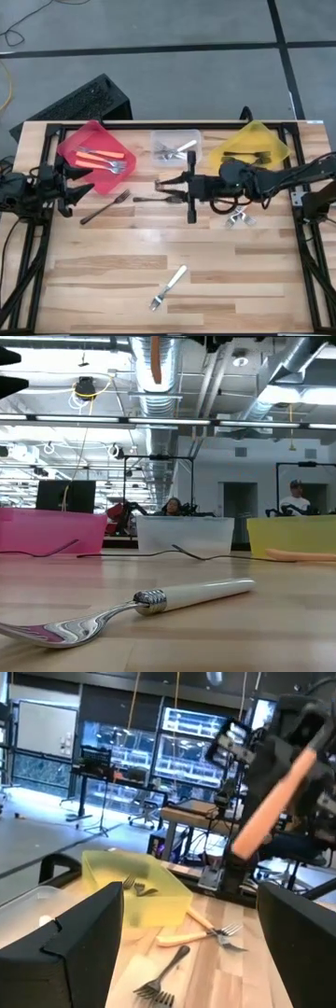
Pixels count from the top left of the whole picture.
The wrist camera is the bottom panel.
(1) Estimate the straight-line distance from the gripper tips to the orange-handled fork at (x=271, y=802).
Solution: approx. 18.5 centimeters
